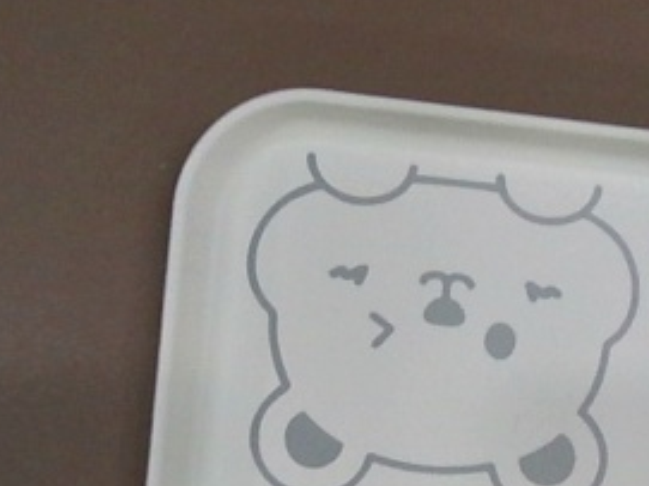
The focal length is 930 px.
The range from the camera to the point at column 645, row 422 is 23.7 cm.
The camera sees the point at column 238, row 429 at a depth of 24.2 cm.
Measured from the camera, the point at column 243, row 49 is 26.1 cm away.
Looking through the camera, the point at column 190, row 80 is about 26.0 cm away.
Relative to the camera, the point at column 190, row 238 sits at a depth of 24.5 cm.
